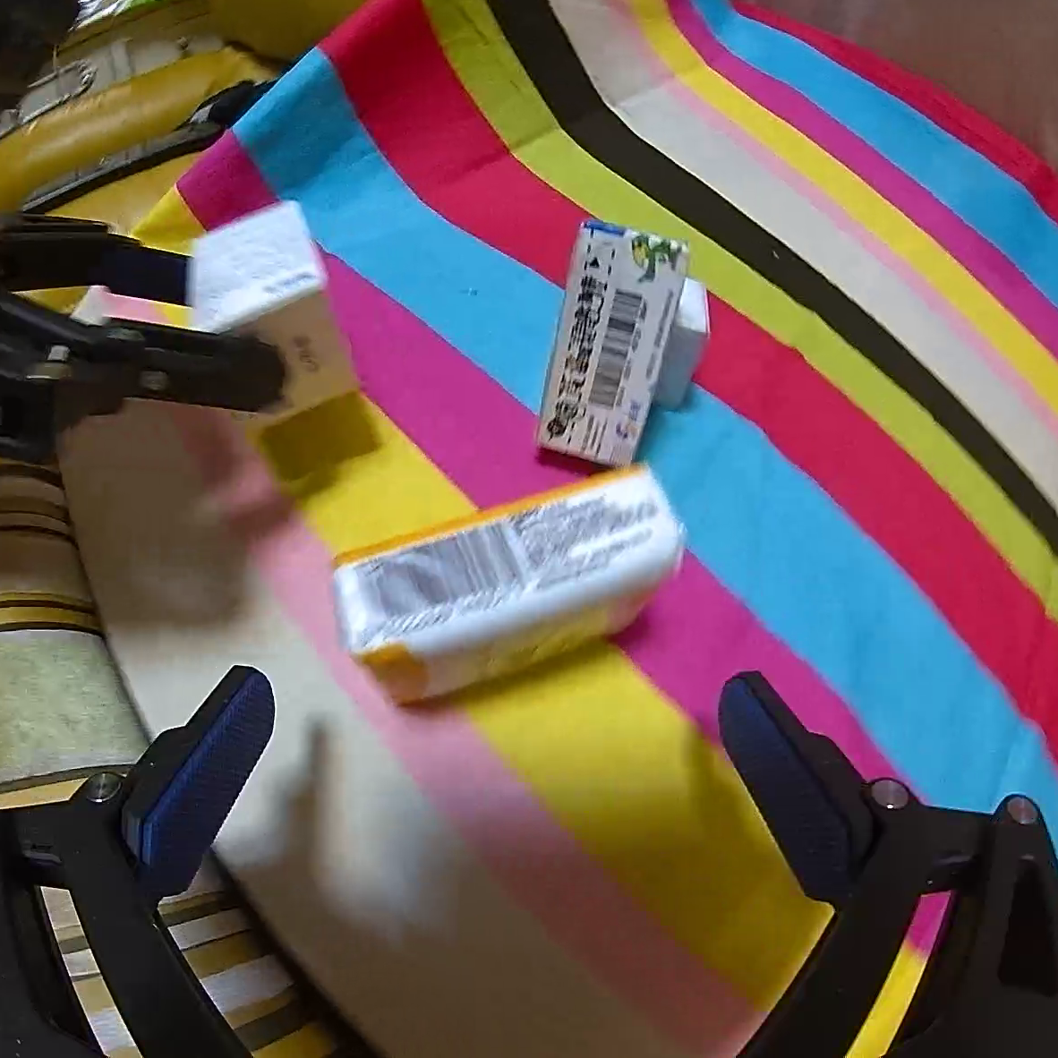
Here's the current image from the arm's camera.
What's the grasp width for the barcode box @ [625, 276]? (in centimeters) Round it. About 3 centimeters.
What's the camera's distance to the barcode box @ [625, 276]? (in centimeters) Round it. About 14 centimeters.
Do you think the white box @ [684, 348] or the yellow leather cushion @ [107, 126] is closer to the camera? The white box.
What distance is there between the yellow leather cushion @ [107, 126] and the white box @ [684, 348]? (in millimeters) About 902 millimeters.
